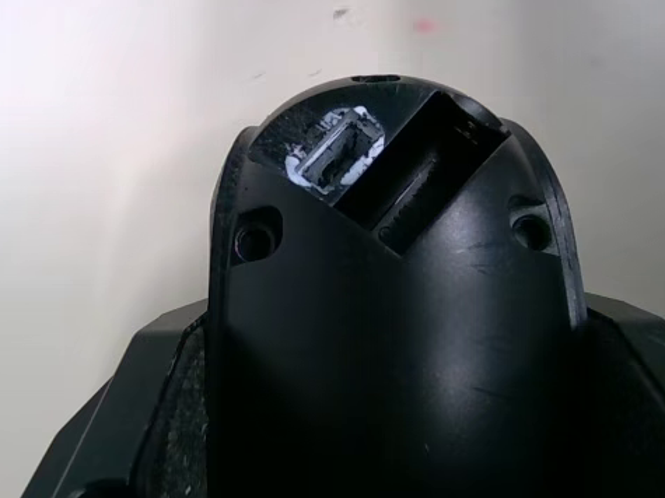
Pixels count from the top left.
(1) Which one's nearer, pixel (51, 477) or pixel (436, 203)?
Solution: pixel (51, 477)
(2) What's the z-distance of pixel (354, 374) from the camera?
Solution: around 76 mm
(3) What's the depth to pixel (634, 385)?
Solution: around 66 mm
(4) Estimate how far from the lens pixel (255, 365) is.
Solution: around 77 mm
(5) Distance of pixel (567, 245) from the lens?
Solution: around 83 mm
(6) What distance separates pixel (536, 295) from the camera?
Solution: around 79 mm
